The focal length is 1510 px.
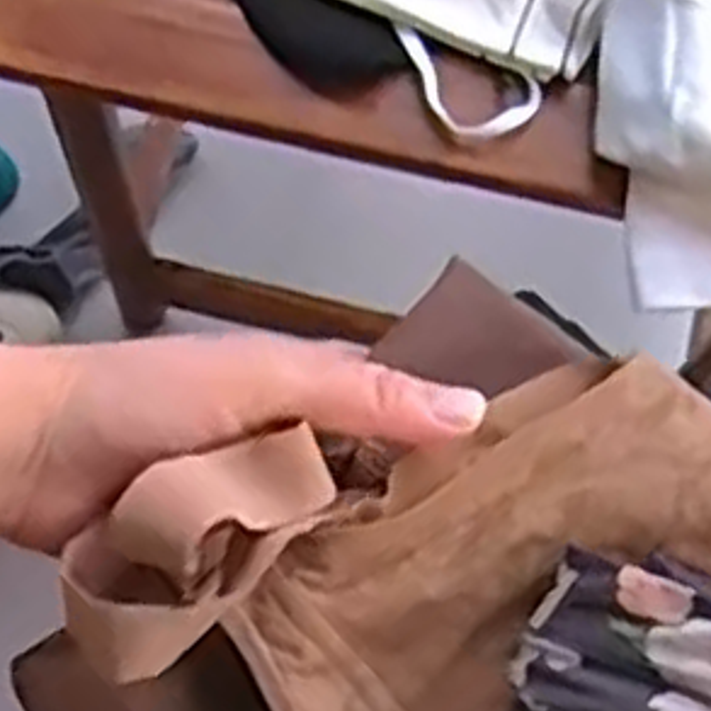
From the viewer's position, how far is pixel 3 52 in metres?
0.657

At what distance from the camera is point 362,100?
0.671 m

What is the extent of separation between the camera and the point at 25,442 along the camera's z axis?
0.401 m

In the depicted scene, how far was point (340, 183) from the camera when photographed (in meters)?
1.083

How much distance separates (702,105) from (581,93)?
0.070m

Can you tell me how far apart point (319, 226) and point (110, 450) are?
27.10 inches

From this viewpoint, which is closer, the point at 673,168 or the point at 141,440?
the point at 141,440

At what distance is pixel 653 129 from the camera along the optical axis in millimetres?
630

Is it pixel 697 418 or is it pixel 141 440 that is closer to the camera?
pixel 141 440

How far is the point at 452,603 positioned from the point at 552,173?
0.964 ft

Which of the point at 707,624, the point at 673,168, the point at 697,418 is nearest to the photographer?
the point at 707,624

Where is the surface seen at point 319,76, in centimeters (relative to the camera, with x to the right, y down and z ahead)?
(-1.6, -12.4, 67.4)

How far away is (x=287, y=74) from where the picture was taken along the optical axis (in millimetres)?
676

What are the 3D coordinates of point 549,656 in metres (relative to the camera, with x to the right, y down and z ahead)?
(0.052, 0.081, 0.408)

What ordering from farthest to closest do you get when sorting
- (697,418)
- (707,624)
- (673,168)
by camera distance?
(673,168)
(697,418)
(707,624)

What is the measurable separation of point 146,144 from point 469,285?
21.02 inches

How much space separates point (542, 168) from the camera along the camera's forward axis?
2.212 ft

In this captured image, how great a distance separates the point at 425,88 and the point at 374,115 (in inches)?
0.99

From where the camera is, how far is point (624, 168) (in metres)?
0.658

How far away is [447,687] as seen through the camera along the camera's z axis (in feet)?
1.416

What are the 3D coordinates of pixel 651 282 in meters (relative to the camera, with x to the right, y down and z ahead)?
(0.124, -0.031, 0.642)

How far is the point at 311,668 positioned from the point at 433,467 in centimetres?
6.6
